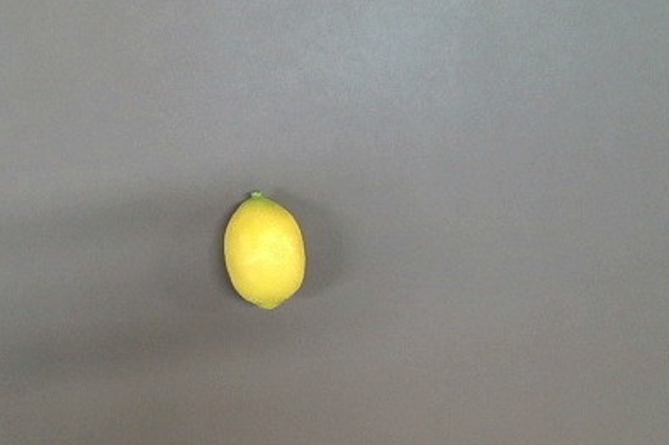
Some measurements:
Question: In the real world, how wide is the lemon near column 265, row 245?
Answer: 3.0 inches

